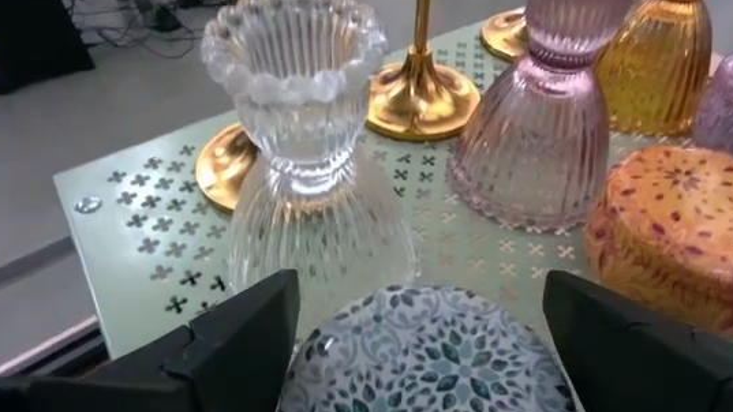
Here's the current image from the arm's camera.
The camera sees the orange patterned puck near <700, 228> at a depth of 12.1 centimeters.
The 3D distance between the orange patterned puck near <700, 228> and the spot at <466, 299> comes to 8.3 centimeters.
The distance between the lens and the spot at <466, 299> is 8.8 centimeters.
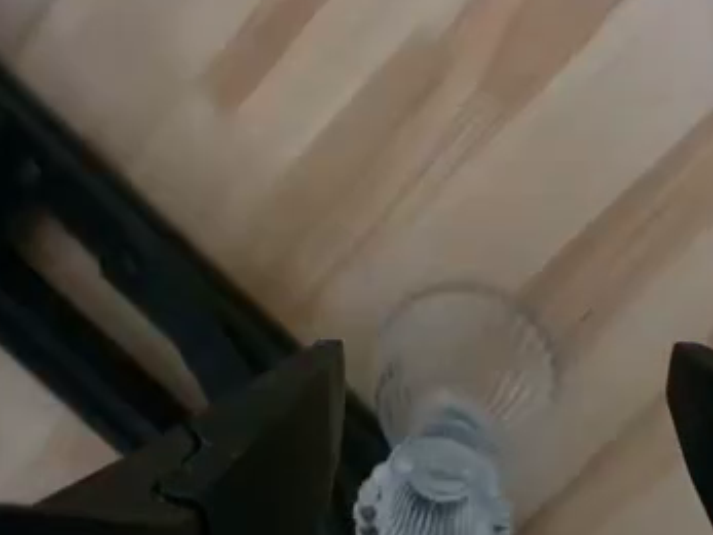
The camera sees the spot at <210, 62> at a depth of 25.2 centimeters.
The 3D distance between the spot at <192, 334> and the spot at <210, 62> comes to 10.1 centimeters.
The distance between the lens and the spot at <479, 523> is 17.5 centimeters.
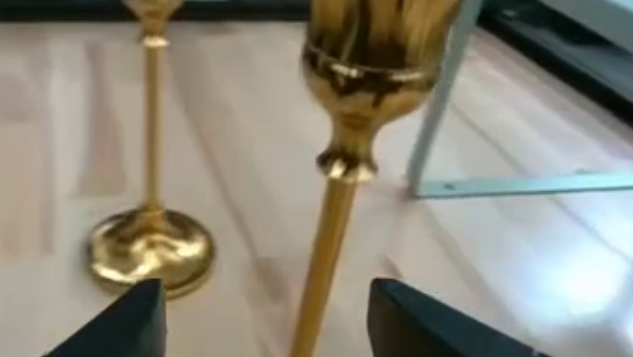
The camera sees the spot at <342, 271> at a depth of 32.3 centimeters.
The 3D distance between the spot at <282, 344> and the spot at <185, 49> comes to 34.6 centimeters.
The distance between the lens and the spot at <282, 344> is 27.3 centimeters.
